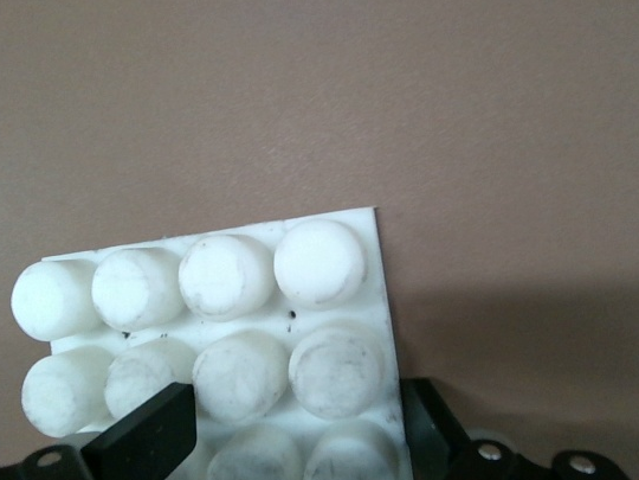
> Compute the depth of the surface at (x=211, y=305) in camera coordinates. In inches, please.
Roughly 5.6in.
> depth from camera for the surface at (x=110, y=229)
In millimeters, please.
Maybe 178mm.
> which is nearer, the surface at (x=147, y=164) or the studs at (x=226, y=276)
The studs at (x=226, y=276) is closest.
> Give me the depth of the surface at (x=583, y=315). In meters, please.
Its depth is about 0.137m.
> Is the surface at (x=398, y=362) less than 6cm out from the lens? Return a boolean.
false
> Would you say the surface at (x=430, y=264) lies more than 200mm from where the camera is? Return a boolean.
false
